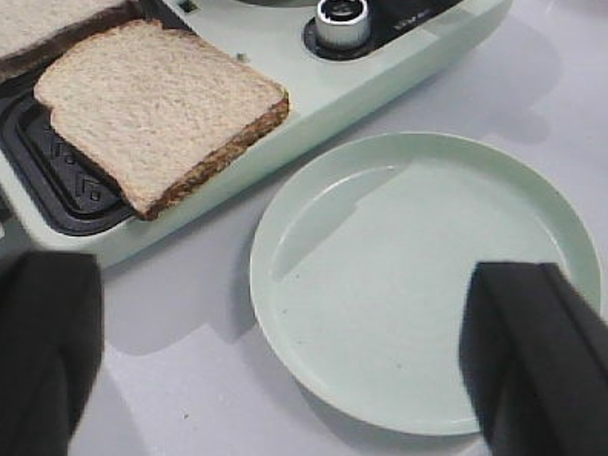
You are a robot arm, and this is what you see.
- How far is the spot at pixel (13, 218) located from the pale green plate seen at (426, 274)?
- around 0.227 m
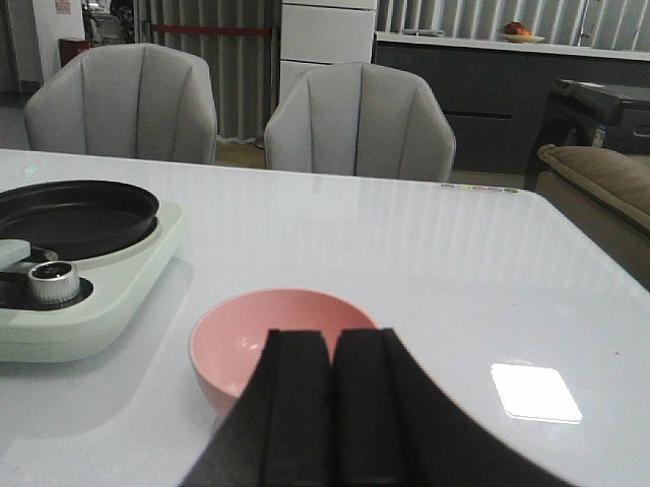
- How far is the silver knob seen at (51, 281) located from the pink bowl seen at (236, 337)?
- around 0.138 m
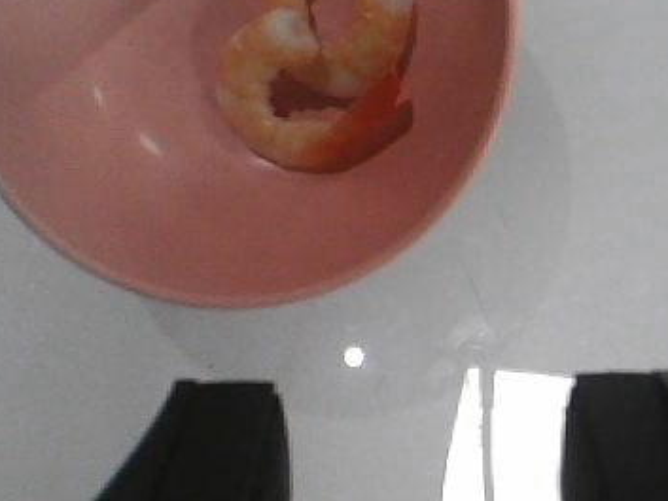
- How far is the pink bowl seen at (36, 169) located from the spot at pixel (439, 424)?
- around 0.134 m
